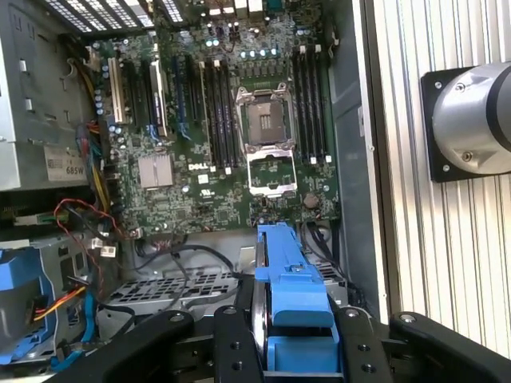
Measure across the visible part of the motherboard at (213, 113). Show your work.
Real span ≈ 31.7 cm
Edges: (102, 122), (331, 104)
Span in pixels = √((331 − 102)² + (122 − 104)²) = 230 px
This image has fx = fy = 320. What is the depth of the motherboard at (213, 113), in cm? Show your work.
Depth = focal length × real span ÷ span in pixels = 320 × 31.7 ÷ 230 = 44.1 cm
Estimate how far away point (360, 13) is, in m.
0.287
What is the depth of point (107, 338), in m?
0.368
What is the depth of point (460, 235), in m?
0.469
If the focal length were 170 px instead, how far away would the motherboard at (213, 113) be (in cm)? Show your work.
Depth = focal length × real span ÷ span in pixels = 170 × 31.7 ÷ 230 = 23.4 cm
